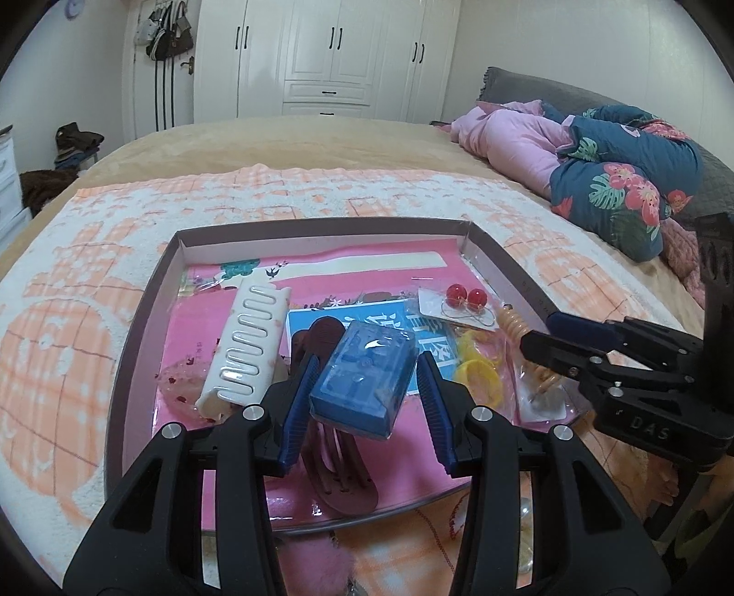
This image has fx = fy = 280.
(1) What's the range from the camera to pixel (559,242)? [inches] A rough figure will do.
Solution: 15
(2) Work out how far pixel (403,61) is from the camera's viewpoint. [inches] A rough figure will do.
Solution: 77
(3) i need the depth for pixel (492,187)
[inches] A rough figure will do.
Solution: 23
